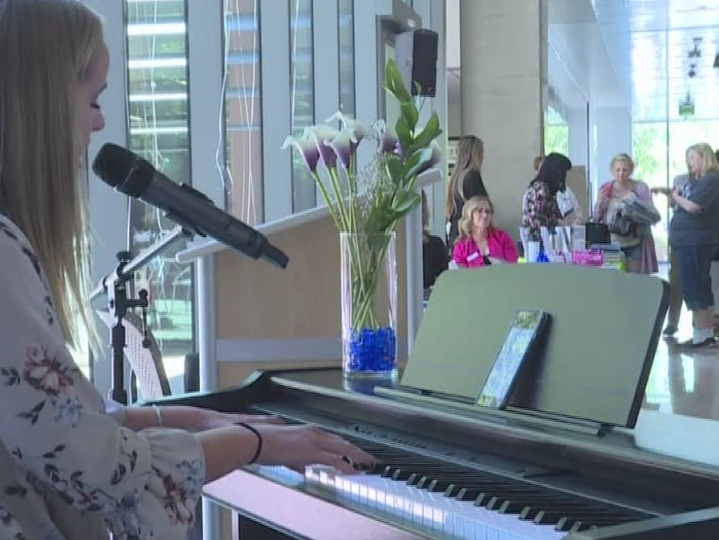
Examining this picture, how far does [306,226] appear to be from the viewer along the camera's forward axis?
291 cm

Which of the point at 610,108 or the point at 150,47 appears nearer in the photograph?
the point at 150,47

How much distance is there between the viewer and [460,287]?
7.11 feet

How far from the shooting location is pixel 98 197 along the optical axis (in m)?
4.44

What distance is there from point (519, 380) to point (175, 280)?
3.82 meters

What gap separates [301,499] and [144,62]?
11.4 feet

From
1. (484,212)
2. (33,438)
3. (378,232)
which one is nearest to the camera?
(33,438)

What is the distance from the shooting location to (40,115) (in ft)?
5.01

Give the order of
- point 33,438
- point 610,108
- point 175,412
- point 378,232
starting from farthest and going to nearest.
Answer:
1. point 610,108
2. point 378,232
3. point 175,412
4. point 33,438

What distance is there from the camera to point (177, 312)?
213 inches

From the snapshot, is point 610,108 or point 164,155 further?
point 610,108

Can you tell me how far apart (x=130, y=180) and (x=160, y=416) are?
0.39 meters

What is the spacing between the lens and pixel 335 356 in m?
2.92

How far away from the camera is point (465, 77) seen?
11810 mm

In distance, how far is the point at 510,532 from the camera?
59.9 inches

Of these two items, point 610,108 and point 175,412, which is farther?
point 610,108

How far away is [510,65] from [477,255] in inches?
208

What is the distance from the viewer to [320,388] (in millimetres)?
2353

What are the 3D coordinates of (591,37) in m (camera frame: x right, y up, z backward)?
(3.54, 3.54, -19.15)

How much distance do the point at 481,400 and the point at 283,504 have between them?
370 millimetres

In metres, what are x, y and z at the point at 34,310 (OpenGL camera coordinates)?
(-0.37, -0.05, -1.40)

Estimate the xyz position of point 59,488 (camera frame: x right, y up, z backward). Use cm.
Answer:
(-35, -25, -143)

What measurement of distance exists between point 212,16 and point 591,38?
47.5ft
